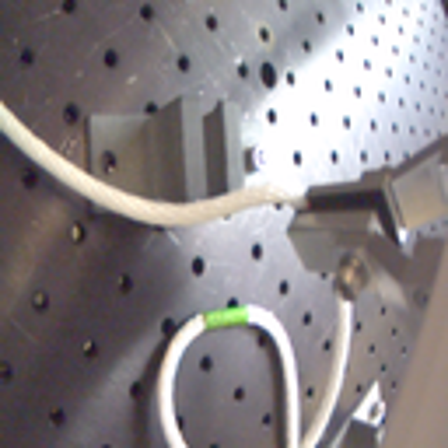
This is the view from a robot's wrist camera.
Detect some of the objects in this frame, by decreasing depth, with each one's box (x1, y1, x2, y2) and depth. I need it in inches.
- white cable loop: [158, 304, 301, 448], 5.7 in
- gray metal bracket: [88, 98, 245, 203], 5.0 in
- white cable loop: [0, 102, 304, 228], 4.9 in

